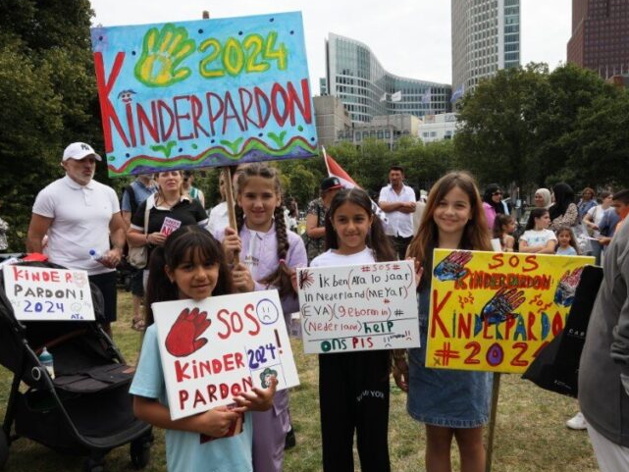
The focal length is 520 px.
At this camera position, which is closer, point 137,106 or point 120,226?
point 137,106

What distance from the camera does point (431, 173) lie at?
74.8 m

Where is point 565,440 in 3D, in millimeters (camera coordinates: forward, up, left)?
(3737, -1488, -1832)

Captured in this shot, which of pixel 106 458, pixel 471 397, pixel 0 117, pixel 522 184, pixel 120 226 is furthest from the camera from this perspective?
pixel 522 184

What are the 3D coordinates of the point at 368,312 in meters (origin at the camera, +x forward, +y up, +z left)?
(2.57, -0.38, -0.27)

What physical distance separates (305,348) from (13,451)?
251 cm

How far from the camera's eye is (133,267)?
5.28 m

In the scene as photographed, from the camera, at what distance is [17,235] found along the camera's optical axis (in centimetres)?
1577

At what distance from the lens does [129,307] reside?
28.2 feet

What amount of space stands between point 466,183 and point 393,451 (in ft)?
6.63

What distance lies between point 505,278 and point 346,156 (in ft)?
238

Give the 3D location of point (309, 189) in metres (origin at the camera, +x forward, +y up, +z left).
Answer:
(57.12, 5.04, 0.52)

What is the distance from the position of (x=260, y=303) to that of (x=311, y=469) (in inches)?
69.0

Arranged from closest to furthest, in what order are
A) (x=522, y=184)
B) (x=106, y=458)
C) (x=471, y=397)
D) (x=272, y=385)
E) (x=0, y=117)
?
(x=272, y=385), (x=471, y=397), (x=106, y=458), (x=0, y=117), (x=522, y=184)

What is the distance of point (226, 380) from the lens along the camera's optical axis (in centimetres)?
205

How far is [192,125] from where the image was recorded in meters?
2.80

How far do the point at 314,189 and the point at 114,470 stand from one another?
55.5m

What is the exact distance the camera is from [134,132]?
2734mm

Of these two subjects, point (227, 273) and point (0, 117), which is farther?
point (0, 117)

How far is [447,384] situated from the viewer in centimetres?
252

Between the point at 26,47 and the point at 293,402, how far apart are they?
18.8 metres

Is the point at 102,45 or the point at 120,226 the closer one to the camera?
the point at 102,45

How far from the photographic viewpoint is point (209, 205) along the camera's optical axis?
1638 inches
